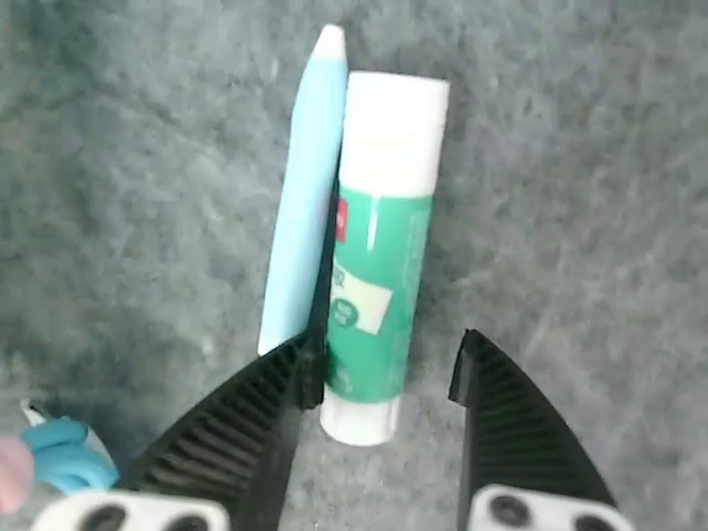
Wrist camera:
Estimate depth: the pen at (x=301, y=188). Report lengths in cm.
11.1
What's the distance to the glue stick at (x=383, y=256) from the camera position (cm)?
10.7
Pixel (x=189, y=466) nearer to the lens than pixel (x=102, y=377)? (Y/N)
Y.
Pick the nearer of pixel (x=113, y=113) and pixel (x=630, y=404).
pixel (x=113, y=113)
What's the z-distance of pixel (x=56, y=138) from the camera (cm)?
11.4
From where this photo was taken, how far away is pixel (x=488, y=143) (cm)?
11.4
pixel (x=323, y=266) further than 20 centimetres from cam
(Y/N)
N.
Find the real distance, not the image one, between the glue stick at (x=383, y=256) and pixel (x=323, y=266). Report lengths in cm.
2.3
